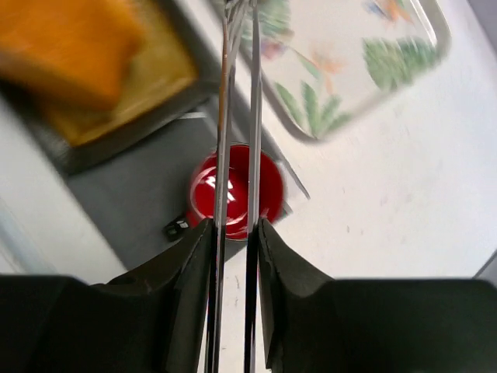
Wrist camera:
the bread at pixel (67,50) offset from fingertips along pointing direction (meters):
0.140
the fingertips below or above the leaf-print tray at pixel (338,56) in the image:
below
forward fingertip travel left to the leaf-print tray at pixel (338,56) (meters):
0.315
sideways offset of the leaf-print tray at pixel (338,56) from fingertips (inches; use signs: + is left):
-4.9
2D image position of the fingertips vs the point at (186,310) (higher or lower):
higher
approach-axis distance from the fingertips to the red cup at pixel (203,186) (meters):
0.097
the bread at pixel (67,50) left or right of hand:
left
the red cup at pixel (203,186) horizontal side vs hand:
left
